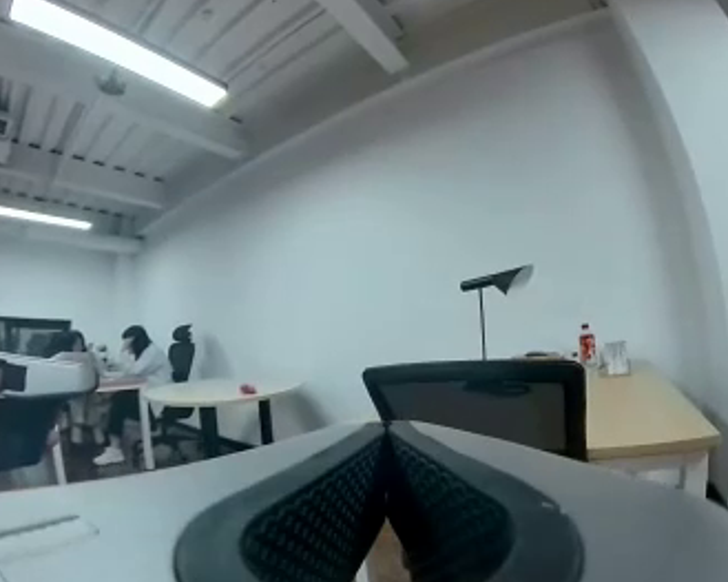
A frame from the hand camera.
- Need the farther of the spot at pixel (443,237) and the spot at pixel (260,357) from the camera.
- The spot at pixel (260,357).
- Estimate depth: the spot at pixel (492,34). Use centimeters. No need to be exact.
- 158 centimeters.
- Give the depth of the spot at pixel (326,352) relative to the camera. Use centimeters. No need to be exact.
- 235 centimeters.
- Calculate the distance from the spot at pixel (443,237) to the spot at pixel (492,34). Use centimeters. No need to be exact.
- 131 centimeters.
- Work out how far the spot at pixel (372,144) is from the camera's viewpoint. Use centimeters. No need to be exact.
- 216 centimeters.
